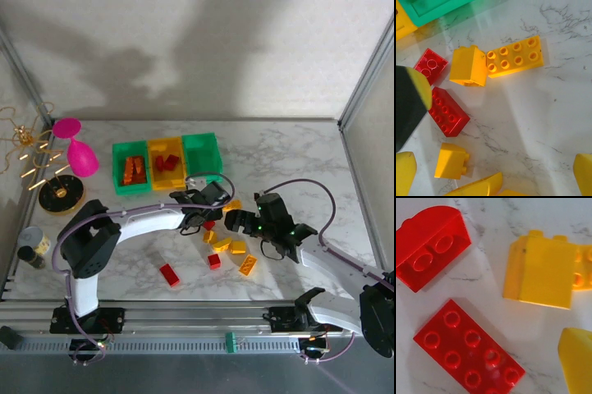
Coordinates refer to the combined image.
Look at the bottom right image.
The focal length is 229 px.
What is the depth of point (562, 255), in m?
0.131
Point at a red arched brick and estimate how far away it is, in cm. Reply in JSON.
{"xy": [424, 255], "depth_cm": 12.9}
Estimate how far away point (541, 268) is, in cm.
12.8
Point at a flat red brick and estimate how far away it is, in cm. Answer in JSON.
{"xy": [468, 353], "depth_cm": 12.9}
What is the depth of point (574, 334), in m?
0.083
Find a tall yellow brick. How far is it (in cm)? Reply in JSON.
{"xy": [539, 270], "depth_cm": 12.8}
